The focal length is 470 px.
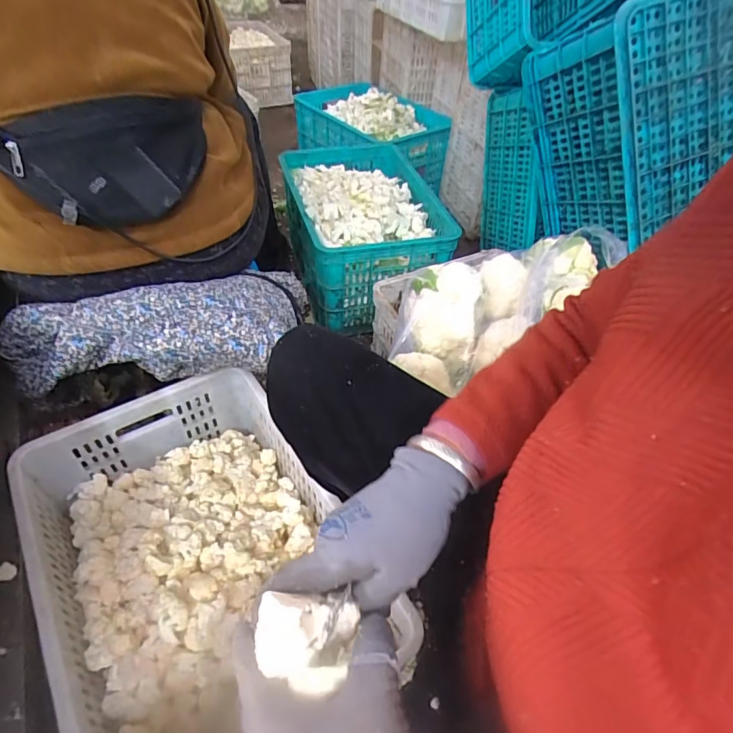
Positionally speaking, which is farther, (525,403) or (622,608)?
(525,403)

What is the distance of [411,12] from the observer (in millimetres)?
1439

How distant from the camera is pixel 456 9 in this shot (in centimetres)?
129.0

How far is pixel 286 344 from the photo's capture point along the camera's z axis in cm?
51.2

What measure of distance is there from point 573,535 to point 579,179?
891mm

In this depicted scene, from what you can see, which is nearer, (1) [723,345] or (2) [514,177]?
(1) [723,345]

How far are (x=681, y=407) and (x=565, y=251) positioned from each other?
729 mm

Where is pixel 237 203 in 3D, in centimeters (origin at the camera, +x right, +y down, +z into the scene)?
(-19.7, -24.9, 72.0)

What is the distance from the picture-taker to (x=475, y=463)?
334 mm

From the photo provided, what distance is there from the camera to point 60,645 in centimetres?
51.6

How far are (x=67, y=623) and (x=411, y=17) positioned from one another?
173.1 cm

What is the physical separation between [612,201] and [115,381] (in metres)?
1.071

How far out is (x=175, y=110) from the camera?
2.150 ft

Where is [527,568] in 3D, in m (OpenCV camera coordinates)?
(0.073, 0.092, 0.214)

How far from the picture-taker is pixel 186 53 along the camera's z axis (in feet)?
2.215

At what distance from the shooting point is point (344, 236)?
1120mm

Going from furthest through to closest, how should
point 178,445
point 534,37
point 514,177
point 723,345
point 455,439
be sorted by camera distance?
point 514,177 → point 534,37 → point 178,445 → point 455,439 → point 723,345

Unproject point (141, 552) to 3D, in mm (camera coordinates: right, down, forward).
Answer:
(-300, 247, 626)

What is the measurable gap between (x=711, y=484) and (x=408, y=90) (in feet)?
6.060

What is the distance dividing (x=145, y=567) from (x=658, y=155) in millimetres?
1014

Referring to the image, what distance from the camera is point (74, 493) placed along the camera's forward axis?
0.741 meters

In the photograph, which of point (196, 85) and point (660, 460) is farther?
point (196, 85)

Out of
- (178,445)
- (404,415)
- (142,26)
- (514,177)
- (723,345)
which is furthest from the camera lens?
(514,177)
